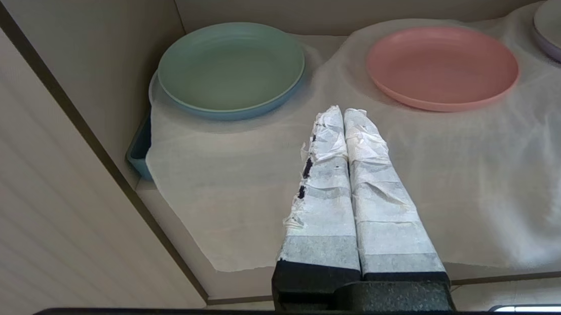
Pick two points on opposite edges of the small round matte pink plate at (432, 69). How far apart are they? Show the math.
Real size ~ 19.9 cm
Endpoints: (367, 69), (518, 69)
Size in the image = 518 - 367 = 151 px
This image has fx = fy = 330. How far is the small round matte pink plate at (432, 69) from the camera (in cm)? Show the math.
Distance = focal length * real size / size in the image = 330 * 19.9 / 151 = 43.5 cm
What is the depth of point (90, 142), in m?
0.34
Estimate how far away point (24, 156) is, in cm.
35.2
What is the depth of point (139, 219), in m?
0.44
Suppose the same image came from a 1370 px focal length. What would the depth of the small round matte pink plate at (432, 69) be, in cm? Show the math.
Distance = focal length * real size / size in the image = 1370 * 19.9 / 151 = 180.5 cm
